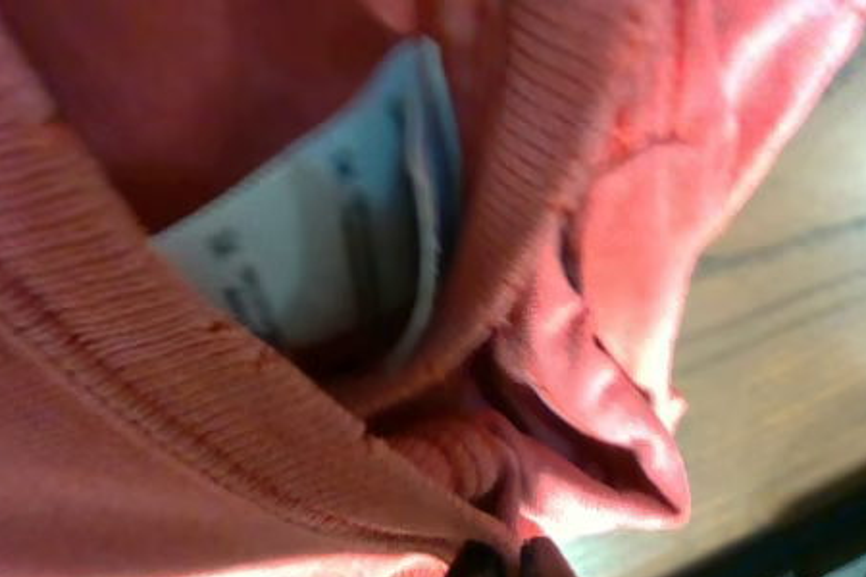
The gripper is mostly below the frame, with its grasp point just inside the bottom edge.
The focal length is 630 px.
What's the image-vertical offset of the white tag near (310, 250) from the gripper's line in the wrist camera?
Up 37 millimetres
Please find the distance between the cloth near (174, 501) and the gripper's fingertips.
Approximately 60 millimetres
How far ahead of your fingertips is the white tag near (310, 250), counting only the way the gripper faces?
Approximately 43 millimetres
Which way is the white tag near (310, 250), left or right of the gripper jaws?
Left
